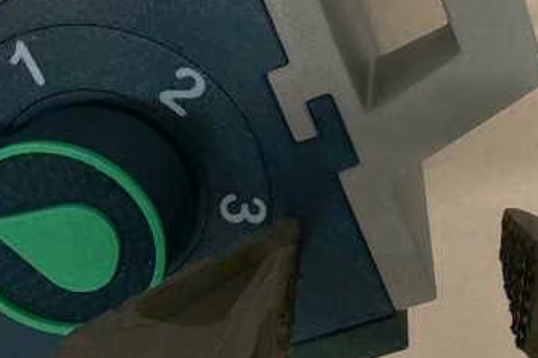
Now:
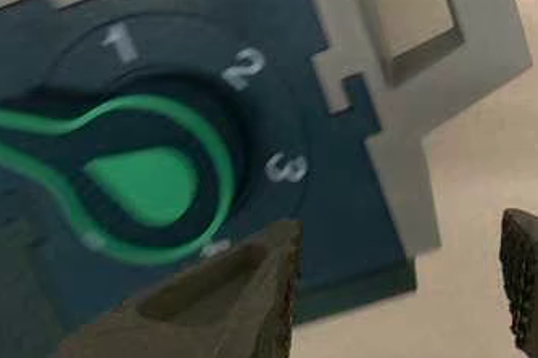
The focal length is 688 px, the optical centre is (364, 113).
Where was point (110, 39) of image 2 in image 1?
[14, 58]
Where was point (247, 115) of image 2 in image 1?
[190, 149]
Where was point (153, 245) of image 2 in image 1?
[75, 317]
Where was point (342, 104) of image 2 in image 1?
[309, 130]
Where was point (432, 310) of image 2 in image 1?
[434, 327]
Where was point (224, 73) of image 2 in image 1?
[160, 97]
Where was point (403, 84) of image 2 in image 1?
[384, 105]
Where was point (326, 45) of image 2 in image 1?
[285, 60]
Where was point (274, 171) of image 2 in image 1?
[229, 213]
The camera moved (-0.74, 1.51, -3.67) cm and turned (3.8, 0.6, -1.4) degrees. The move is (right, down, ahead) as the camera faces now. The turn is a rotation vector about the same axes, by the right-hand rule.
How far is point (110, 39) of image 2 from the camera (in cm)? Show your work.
Match in image 1: (14, 58)
Lens distortion: small
Without the rotation = (14, 58) rotated by (-3.8, -0.6, 1.4) degrees = (7, 95)
Shift in x = 7 - 110 = -103 px
Pixels from centre = 7 - 364 = -357 px
Depth = (focal length * move right - pixels from centre * move ahead) / shift = (688 * (-0.74) - (-357) * (-3.67)) / (-103) = (-509.12 - 1310.19) / (-103) = -1819.31 / (-103) = 17.7 cm
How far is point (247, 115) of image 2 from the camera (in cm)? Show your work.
Match in image 1: (190, 149)
Lens distortion: small
Without the rotation = (190, 149) rotated by (-3.8, -0.6, 1.4) degrees = (180, 191)
Shift in y = 191 - 115 = 76 px
Pixels from centre = 191 - 113 = 78 px
Depth = (focal length * move down - pixels from centre * move ahead) / shift = (688 * 1.51 - 78 * (-3.67)) / 76 = (1038.88 - (-286.26)) / 76 = 1325.14 / 76 = 17.4 cm
